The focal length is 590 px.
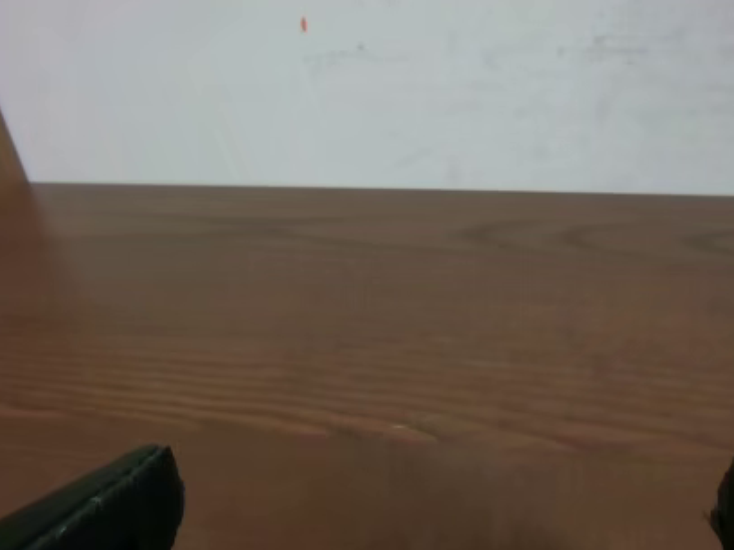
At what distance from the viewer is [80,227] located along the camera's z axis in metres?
0.614

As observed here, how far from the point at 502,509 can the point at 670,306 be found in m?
0.220

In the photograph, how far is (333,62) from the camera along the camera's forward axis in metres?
0.580

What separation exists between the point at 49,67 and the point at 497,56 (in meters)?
0.467

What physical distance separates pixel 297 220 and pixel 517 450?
345mm

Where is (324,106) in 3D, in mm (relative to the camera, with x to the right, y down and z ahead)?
(-41, -171, 605)

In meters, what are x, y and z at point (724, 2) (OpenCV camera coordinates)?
(0.308, -0.237, 0.466)

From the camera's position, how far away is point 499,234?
0.521 meters

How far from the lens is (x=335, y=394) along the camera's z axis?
1.194ft

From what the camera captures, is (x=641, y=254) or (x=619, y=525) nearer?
(x=619, y=525)

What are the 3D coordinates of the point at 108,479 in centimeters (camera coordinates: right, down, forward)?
(-3.5, 2.8, 8.6)

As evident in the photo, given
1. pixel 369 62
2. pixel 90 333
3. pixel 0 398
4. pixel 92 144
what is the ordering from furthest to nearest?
pixel 92 144 → pixel 369 62 → pixel 90 333 → pixel 0 398

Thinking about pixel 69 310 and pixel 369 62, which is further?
pixel 369 62

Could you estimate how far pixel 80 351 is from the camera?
43.0 centimetres

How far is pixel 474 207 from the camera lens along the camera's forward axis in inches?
22.62

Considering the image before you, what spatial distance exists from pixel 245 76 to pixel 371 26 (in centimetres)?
14.2

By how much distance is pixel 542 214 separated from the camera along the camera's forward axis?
549 millimetres

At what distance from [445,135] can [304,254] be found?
7.59 inches

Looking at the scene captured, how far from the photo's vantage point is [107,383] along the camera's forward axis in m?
0.396

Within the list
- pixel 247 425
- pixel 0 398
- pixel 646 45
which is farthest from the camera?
pixel 646 45

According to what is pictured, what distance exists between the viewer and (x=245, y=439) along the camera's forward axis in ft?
1.116

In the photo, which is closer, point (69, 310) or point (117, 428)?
point (117, 428)

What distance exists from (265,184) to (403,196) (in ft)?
0.531
